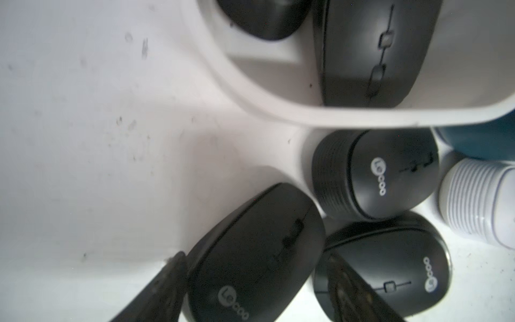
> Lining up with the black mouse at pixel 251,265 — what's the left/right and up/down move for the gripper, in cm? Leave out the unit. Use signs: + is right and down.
-0.3, 0.0
